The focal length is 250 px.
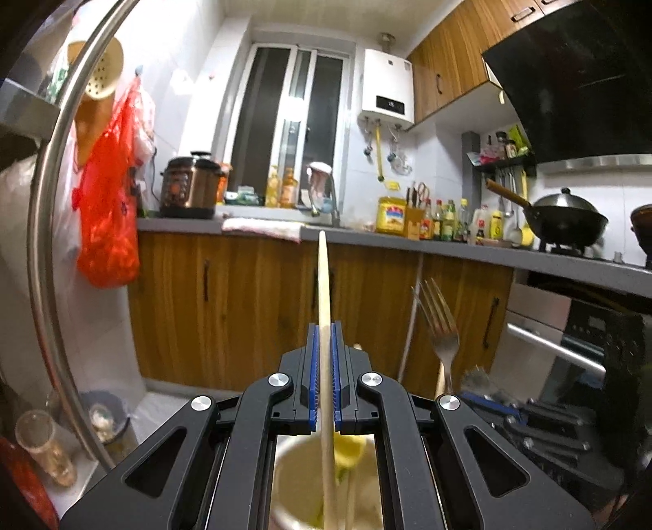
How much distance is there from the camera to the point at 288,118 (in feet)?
4.79

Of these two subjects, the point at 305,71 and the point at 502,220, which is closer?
the point at 502,220

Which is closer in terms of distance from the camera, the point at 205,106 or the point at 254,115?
the point at 205,106

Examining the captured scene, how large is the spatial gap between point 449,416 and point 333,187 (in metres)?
1.43

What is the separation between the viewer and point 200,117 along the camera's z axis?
1.09m

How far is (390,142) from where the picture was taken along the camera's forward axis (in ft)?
4.66

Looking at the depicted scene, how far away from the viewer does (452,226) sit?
120.6 cm

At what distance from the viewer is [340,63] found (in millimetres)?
1461

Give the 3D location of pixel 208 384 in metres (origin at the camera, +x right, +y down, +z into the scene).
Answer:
(-0.498, 0.486, 0.901)

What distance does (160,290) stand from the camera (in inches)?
31.62

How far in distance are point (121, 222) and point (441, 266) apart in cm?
106.6

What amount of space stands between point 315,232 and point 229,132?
1.10 meters

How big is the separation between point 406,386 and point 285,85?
196.7 cm

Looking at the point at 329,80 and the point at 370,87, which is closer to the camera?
the point at 370,87

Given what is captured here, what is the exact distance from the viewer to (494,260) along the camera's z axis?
1.860 feet

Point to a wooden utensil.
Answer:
(324, 277)

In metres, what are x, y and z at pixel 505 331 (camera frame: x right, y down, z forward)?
(0.471, 0.162, 0.526)

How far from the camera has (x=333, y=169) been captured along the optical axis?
62.11 inches
